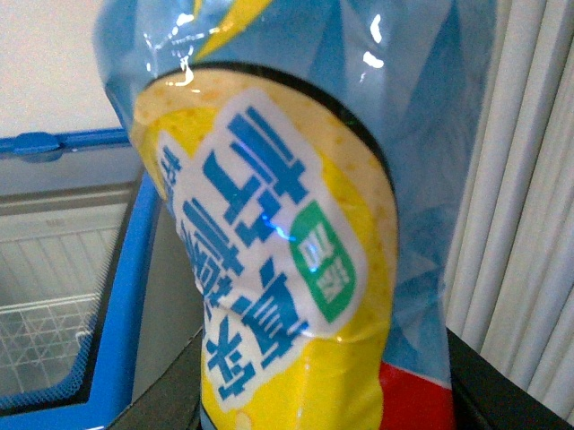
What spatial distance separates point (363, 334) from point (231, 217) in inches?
1.15

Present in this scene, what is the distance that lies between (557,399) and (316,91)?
0.499m

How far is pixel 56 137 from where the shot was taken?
0.758m

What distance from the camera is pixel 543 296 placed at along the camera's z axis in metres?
0.378

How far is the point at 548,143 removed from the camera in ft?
1.153

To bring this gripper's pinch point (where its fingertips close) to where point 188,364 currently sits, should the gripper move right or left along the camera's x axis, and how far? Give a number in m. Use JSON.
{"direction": "left", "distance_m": 0.027}

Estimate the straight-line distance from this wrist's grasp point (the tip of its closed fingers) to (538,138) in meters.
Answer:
0.371

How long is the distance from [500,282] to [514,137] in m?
0.184

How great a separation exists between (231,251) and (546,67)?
39.5 centimetres

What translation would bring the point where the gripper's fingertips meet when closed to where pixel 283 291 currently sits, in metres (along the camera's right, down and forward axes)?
(-0.008, -0.011, -0.042)

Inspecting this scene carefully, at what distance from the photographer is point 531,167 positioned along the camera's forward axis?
37.2 cm

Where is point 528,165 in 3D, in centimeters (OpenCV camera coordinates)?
(25.5, -5.7, 37.3)

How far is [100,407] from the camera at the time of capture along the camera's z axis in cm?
27.1

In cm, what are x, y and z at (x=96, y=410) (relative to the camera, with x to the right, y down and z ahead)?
(-14.5, 14.6, 26.8)

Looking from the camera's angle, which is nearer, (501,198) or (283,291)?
(283,291)

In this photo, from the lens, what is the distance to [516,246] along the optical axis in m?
0.412

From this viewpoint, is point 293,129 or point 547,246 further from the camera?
point 547,246

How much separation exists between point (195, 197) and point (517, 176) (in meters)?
0.419

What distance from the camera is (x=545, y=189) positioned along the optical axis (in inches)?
14.18

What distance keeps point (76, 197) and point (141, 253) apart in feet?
0.874

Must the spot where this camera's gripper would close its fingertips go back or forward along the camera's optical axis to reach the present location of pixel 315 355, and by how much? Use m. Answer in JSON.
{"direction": "back", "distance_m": 0.043}

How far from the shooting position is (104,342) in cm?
31.5

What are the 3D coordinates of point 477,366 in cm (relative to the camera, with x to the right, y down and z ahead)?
(3.8, 2.9, 7.0)

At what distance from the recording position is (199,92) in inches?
2.21

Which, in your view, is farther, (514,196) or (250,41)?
(514,196)
